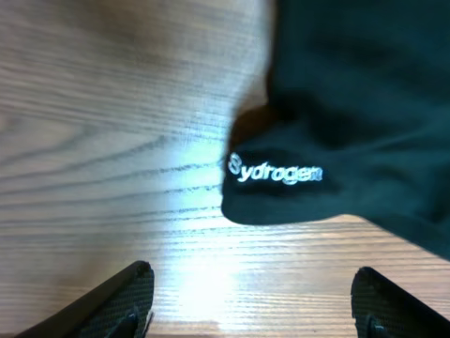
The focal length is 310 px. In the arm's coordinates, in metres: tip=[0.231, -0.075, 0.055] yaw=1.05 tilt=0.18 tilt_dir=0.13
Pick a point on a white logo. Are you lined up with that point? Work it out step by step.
White logo: pixel (292, 175)
Where the gripper would land: (241, 175)
Gap right in the picture ≈ 0.025 m
Gap up in the picture ≈ -0.004 m
Picture right, in the arm's axes = (cos(yaw), sin(yaw)) = (cos(1.05), sin(1.05)) = (0.498, 0.867)
Picture up, in the arm's axes = (-sin(yaw), cos(yaw)) = (-0.867, 0.498)
Move = gap right × picture right + gap up × picture up = 0.025 × (0.498, 0.867) + (-0.004) × (-0.867, 0.498) = (0.016, 0.020) m
Target = tip + move = (0.231, -0.075) + (0.016, 0.020) = (0.247, -0.055) m
Distance to move = √(0.016² + 0.020²) = 0.026 m
Lined up (within 0.02 m)? 0.026 ≥ 0.02, so no
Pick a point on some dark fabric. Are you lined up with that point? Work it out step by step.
Dark fabric: pixel (411, 81)
Where the gripper would land: (241, 175)
Gap right in the picture ≈ 0.067 m
Gap up in the picture ≈ 0.044 m
Picture right, in the arm's axes = (cos(yaw), sin(yaw)) = (cos(1.05), sin(1.05)) = (0.498, 0.867)
Picture up, in the arm's axes = (-sin(yaw), cos(yaw)) = (-0.867, 0.498)
Move = gap right × picture right + gap up × picture up = 0.067 × (0.498, 0.867) + 0.044 × (-0.867, 0.498) = (-0.005, 0.080) m
Target = tip + move = (0.231, -0.075) + (-0.005, 0.080) = (0.226, 0.005) m
Distance to move = √((-0.005)² + 0.080²) = 0.080 m
Lined up (within 0.02 m)? 0.080 ≥ 0.02, so no
